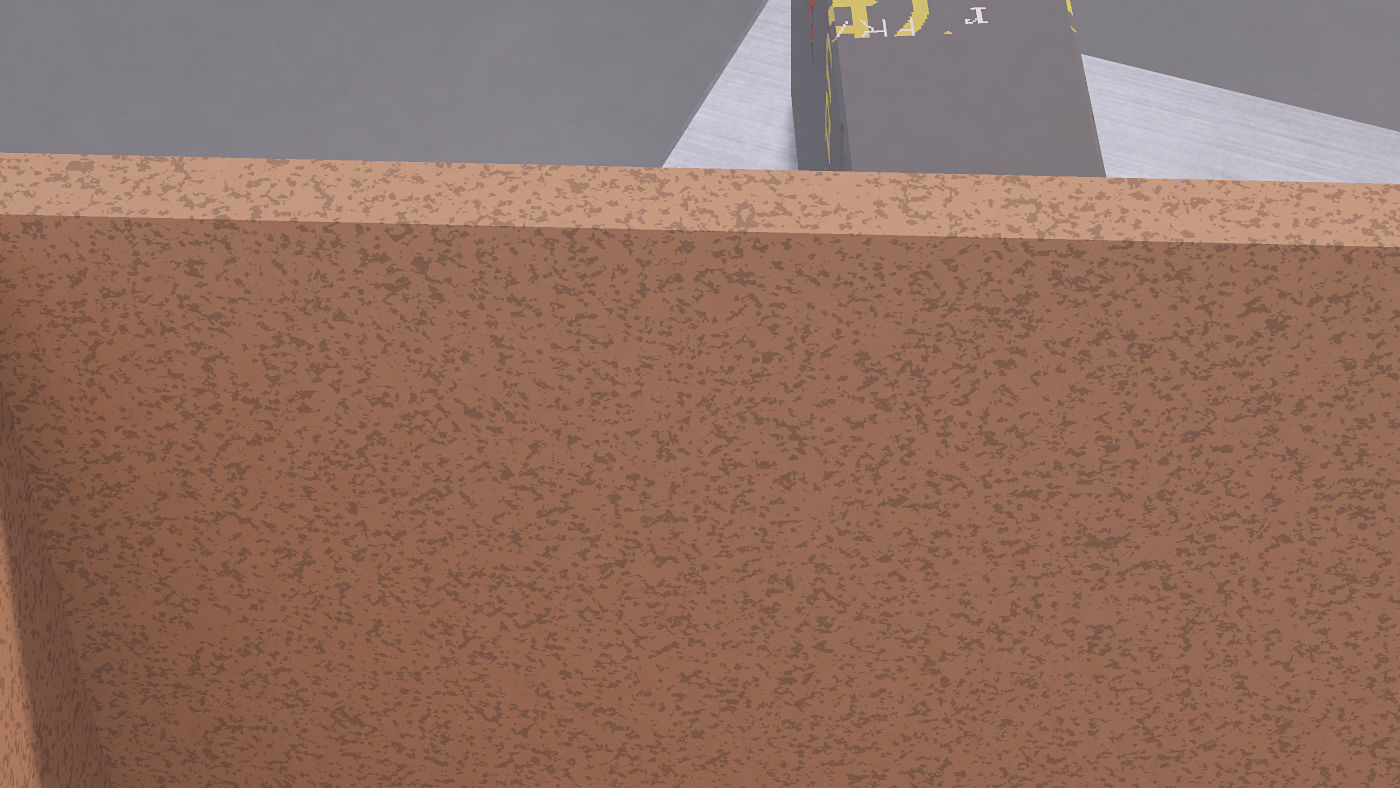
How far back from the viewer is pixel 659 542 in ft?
1.110

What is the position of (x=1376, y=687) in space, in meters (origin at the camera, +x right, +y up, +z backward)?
(0.081, -0.035, -0.350)

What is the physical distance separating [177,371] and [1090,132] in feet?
0.532

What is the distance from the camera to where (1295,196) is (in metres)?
0.305

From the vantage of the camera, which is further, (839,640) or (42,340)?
(839,640)

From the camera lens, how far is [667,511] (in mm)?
334

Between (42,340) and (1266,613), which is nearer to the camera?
(42,340)

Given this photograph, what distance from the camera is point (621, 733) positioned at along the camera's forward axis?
14.36 inches

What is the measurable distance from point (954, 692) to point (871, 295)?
0.067m

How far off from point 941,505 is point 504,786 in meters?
0.077

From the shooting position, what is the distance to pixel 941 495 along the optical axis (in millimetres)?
330

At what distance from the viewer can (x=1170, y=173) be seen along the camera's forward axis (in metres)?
0.561

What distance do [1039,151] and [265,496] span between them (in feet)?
0.471

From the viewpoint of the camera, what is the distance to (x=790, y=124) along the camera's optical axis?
0.573 metres

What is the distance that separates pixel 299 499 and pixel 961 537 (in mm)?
76

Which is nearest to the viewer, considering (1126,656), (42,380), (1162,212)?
(1162,212)

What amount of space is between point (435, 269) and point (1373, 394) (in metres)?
0.101

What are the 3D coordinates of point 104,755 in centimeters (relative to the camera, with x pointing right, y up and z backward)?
(-7.6, -4.6, -37.4)

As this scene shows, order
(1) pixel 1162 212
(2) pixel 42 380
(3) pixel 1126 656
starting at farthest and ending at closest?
(3) pixel 1126 656 > (2) pixel 42 380 > (1) pixel 1162 212

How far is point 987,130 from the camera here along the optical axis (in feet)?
1.418

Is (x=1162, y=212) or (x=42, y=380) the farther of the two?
(x=42, y=380)

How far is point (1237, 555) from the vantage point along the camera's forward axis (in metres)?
0.335

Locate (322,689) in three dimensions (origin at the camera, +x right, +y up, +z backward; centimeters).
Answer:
(-4.6, -3.6, -36.2)
